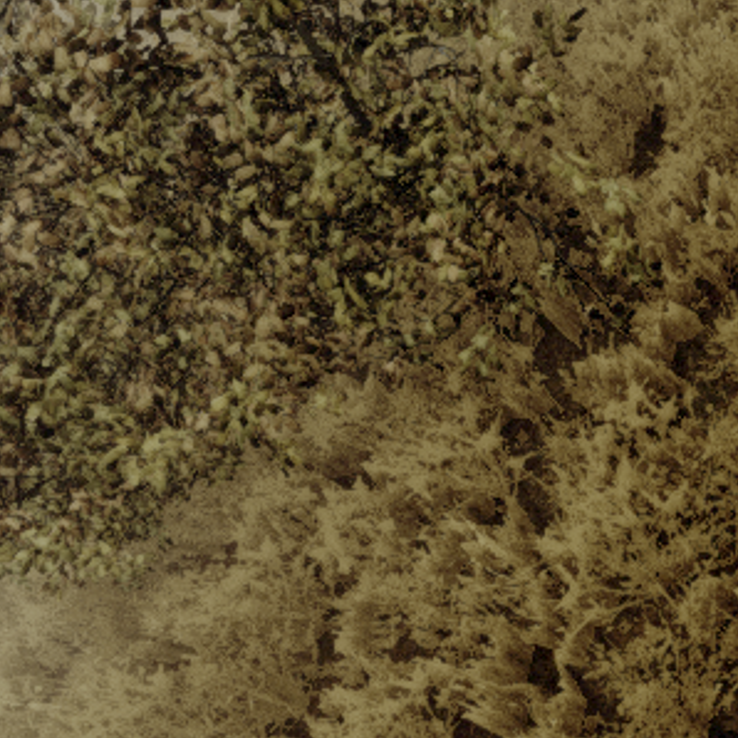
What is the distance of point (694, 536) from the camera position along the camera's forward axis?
265 cm

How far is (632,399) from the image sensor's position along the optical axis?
10.2 feet

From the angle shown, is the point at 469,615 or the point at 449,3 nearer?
the point at 449,3

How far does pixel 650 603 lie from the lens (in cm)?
317

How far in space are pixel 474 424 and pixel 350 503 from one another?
0.79 meters

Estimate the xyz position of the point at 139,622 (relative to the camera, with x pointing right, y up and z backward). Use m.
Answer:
(-1.35, -1.58, -5.11)

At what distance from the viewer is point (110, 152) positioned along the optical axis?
2.90 metres

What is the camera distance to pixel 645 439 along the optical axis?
128 inches

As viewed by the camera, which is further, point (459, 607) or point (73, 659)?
point (73, 659)

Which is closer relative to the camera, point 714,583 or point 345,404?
point 714,583

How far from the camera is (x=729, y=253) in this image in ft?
11.9

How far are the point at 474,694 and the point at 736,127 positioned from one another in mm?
2986

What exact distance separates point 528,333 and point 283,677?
7.25 ft

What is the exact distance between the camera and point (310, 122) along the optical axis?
3.42 metres

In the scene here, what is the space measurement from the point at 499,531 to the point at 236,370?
1.59 metres

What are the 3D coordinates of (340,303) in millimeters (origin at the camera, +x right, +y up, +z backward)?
(-79, 234, -3122)

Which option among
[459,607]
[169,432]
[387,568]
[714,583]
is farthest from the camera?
[387,568]

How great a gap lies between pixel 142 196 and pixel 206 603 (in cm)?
219

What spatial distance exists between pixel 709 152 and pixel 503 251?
62.8 inches

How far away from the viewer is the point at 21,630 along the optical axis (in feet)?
20.5

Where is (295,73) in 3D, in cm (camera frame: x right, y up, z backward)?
(-27, 126, -374)

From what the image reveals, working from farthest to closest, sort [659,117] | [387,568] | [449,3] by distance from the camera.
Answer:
[659,117] > [387,568] > [449,3]

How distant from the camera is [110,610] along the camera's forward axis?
5086 millimetres
